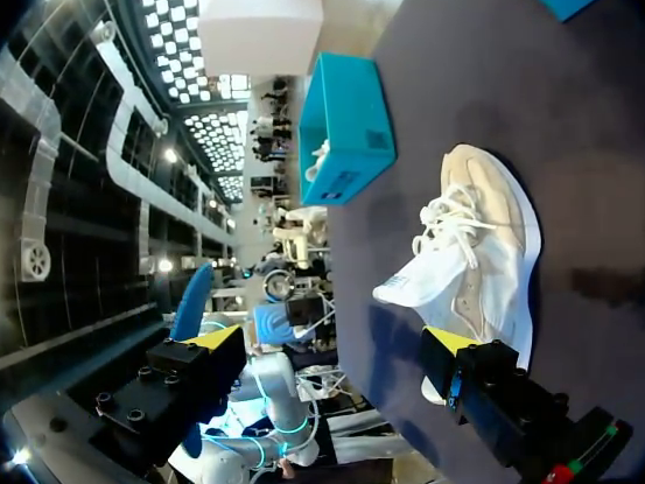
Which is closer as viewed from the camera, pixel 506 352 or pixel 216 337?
pixel 506 352

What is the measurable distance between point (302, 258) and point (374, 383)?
2352 mm

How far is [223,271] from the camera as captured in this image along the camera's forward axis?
7.734 m

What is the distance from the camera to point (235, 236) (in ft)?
25.968

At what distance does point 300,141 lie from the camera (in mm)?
795

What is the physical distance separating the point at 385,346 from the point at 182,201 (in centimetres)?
865.6

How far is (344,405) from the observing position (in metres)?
2.685

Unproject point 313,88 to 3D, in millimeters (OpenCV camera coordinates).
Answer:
(-30, -430, 591)

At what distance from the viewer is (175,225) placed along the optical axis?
724.5 centimetres

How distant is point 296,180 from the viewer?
6.017 meters

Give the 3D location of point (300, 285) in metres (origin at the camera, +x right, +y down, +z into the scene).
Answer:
(-0.325, 0.628, 3.538)

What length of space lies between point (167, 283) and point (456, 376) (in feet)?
27.805

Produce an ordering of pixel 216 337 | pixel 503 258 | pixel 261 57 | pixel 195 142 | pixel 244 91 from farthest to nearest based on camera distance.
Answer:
pixel 195 142
pixel 244 91
pixel 261 57
pixel 503 258
pixel 216 337

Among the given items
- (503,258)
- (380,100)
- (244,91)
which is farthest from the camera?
(244,91)

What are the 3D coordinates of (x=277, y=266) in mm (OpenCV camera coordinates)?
(-674, 362, 3587)

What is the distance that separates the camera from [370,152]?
0.447 meters

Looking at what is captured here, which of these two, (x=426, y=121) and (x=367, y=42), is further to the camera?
(x=367, y=42)

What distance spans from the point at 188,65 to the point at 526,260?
786.7cm

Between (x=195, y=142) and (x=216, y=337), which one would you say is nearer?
(x=216, y=337)

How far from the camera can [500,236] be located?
0.610 ft

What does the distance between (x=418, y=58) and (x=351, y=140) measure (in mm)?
212

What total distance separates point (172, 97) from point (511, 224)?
8823 mm

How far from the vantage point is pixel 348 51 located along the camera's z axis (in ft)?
8.709
